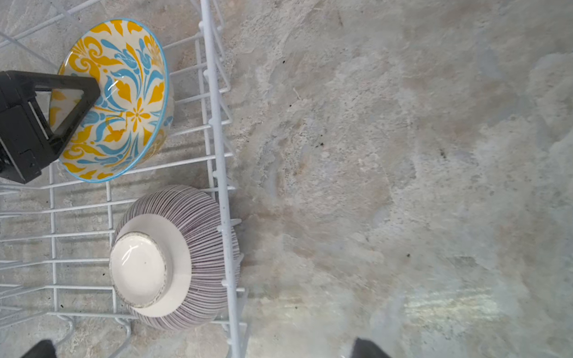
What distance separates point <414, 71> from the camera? 10.0 in
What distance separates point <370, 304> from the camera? 9.9 in
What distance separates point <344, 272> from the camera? 10.0 in
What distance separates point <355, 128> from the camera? 10.2 in
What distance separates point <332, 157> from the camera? 10.3 in
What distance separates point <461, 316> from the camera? 9.5 in
